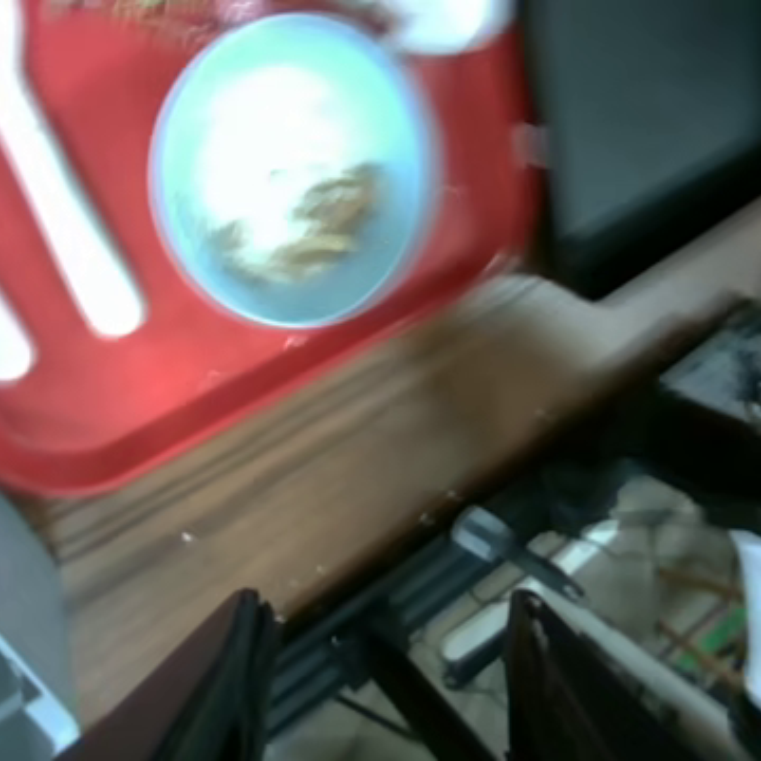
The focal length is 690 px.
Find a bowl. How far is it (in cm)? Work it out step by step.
Location: (311, 43)
Edges: (165, 105), (424, 235)
Size in the image = √((424 − 165)² + (235 − 105)²) = 290 px
Real size ≈ 11.8 cm
Distance = focal length × real size ÷ size in the image = 690 × 11.8 ÷ 290 = 28.1 cm
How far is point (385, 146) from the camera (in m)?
0.308
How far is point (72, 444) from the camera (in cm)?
30.2
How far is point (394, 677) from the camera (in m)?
0.395
